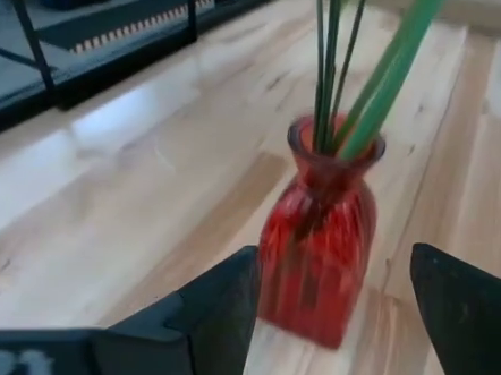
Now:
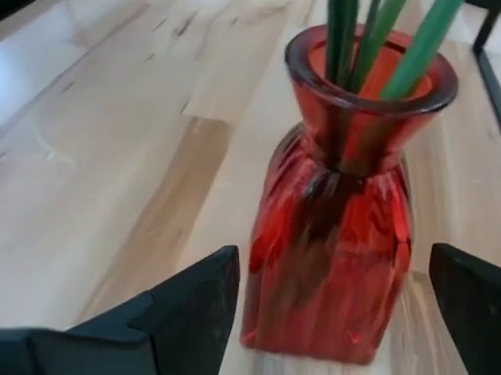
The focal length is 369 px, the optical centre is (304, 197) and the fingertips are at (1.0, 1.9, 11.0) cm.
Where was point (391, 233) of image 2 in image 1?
[345, 246]
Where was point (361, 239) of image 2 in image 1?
[325, 245]
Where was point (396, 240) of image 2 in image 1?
[351, 251]
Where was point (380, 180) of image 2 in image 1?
[338, 210]
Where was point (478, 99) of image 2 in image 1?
out of view
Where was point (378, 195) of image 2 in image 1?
[341, 217]
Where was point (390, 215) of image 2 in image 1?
[348, 232]
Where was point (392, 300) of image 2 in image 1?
[354, 299]
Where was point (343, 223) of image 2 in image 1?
[314, 232]
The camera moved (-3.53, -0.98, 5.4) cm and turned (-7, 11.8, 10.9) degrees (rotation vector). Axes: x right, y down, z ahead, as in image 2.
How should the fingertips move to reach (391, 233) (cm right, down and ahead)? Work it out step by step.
Same point in image 1: (345, 246)
Lens distortion: small
Corrected for the turn = (345, 246) rotated by (7, -11.8, -10.9) degrees = (273, 199)
Disparity in x = 273 - 391 = -118 px
Pixels from centre = 273 - 304 = -31 px
Depth = (focal length * move right - pixels from centre * move ahead) / disparity = (369 * (-3.53) - (-31) * 5.4) / (-118) = (-1302.57 - (-167.4)) / (-118) = -1135.17 / (-118) = 9.6 cm
Right of the camera = (x - centre x) * depth / focal length = (391 - 304) * 9.6 / 369 = 2.3 cm
Down from the camera = (y - centre y) * depth / focal length = (233 - 197) * 9.6 / 369 = 0.9 cm
From the fingertips = (right, down, depth) - fingertips = (2.3, 0.9, 9.6) - (1.0, 1.9, 11.0) = (1.3, -1.0, -1.4) cm
Between the fingers? maybe
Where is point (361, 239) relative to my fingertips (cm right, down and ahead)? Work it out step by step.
Same point in image 1: (325, 245)
Lens distortion: small
Corrected for the turn = (325, 245) rotated by (7, -11.8, -10.9) degrees = (254, 202)
Disparity in x = 254 - 361 = -107 px
Pixels from centre = 254 - 304 = -50 px
Depth = (focal length * move right - pixels from centre * move ahead) / disparity = (369 * (-3.53) - (-50) * 5.4) / (-107) = (-1302.57 - (-270)) / (-107) = -1032.57 / (-107) = 9.7 cm
Right of the camera = (x - centre x) * depth / focal length = (361 - 304) * 9.7 / 369 = 1.5 cm
Down from the camera = (y - centre y) * depth / focal length = (239 - 197) * 9.7 / 369 = 1.1 cm
From the fingertips = (right, down, depth) - fingertips = (1.5, 1.1, 9.7) - (1.0, 1.9, 11.0) = (0.5, -0.8, -1.3) cm
Between the fingers? maybe
